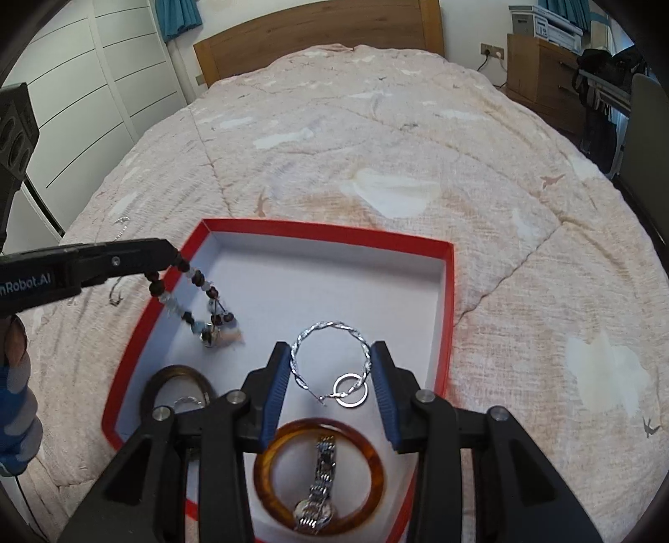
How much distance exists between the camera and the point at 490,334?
14.4 cm

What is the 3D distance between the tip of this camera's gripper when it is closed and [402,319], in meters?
0.059

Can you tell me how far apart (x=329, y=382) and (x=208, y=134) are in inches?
26.13

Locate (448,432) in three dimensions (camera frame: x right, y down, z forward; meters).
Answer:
(0.034, 0.044, 0.060)

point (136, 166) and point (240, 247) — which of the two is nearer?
point (240, 247)

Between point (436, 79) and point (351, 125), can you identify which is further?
point (436, 79)

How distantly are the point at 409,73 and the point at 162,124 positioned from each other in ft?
3.603

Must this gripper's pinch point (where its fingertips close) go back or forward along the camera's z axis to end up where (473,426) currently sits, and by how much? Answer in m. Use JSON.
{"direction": "back", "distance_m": 0.064}

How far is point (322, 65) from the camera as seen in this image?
814 millimetres

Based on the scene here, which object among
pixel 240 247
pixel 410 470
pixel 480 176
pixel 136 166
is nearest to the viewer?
pixel 410 470

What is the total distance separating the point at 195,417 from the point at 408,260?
15.3 cm

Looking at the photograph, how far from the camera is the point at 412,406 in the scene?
7.6 cm

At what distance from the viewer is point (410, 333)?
0.520 ft

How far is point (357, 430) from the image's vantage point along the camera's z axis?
0.130m

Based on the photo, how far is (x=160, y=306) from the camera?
17.3 cm

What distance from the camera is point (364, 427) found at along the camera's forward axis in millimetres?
130

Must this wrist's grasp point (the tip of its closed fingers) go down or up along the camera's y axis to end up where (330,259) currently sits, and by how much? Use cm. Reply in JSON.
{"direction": "up", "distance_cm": 5.4}

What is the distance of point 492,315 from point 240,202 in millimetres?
274

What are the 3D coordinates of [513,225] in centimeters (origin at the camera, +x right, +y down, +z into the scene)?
(16.7, -5.2, 18.9)

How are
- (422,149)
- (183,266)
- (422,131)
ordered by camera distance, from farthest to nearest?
(422,131), (422,149), (183,266)

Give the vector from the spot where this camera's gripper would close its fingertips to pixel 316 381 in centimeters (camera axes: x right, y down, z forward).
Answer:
(-1.0, 2.5, 2.3)

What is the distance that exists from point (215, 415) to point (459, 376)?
134mm

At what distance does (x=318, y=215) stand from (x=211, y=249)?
105mm

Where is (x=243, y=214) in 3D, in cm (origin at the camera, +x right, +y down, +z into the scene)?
(-9.4, -7.3, 26.0)

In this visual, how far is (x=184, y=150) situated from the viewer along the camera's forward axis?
0.495 metres

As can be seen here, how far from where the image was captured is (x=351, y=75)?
68.7 centimetres

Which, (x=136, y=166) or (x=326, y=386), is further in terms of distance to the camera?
(x=136, y=166)
